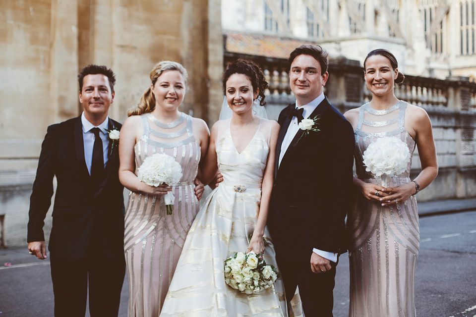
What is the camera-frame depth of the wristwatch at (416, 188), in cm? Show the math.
Edge pixels: (413, 179), (416, 194)
Real size parallel to the image plane ≈ 10.4 cm
Size in the image = sqrt((416 - 413)^2 + (194 - 179)^2) = 15 px
Focal length ≈ 480 px
Distance = focal length * real size / size in the image = 480 * 10.4 / 15 = 332.8 cm
